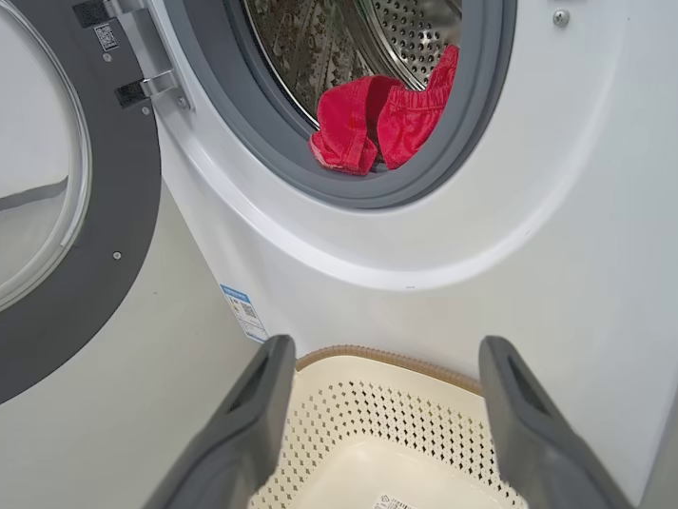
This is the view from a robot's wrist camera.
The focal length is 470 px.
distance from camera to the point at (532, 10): 249 mm
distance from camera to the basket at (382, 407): 524 mm
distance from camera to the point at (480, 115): 301 mm
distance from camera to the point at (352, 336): 536 mm
